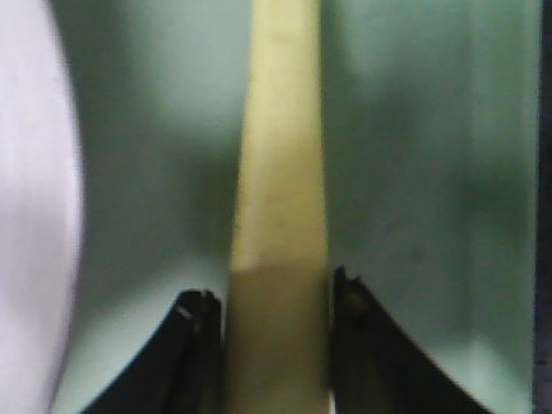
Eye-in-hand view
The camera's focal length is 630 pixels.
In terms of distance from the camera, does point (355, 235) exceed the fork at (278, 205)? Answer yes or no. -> Yes.
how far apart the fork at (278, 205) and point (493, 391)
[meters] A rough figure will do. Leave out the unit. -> 0.07
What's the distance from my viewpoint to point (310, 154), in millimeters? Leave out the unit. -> 112
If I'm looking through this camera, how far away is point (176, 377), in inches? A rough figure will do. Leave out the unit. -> 3
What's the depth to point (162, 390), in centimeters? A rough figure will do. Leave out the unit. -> 8
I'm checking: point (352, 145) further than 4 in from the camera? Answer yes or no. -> Yes.
